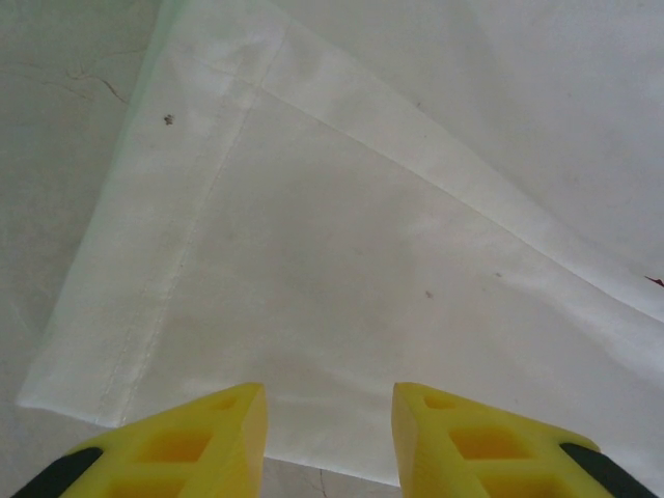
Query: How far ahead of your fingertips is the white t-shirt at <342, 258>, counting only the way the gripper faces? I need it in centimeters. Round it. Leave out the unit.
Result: 4
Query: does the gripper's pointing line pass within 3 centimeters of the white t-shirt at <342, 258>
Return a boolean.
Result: true
